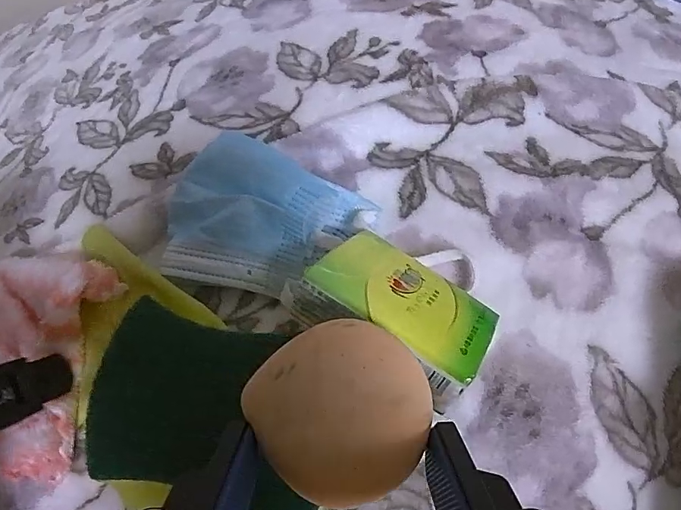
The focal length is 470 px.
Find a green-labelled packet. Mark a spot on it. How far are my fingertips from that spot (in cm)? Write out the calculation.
Where the fingertips would meet: pixel (339, 437), depth ≈ 12.9 cm
Green-labelled packet: pixel (367, 280), depth ≈ 15.1 cm
Ahead = object depth - fingertip depth = 15.1 - 12.9 = 2.2 cm
Right of the fingertips ≈ 0.9 cm
Down from the fingertips ≈ -4.6 cm
Distance = sqrt(ahead^2 + right^2 + down^2) = sqrt(2.2^2 + 0.9^2 + (-4.6)^2) = 5.2 cm
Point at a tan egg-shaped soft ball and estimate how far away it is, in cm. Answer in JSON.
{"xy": [337, 410], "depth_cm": 10.9}
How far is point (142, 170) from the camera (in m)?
0.25
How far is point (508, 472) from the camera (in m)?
0.16
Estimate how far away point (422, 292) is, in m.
0.16
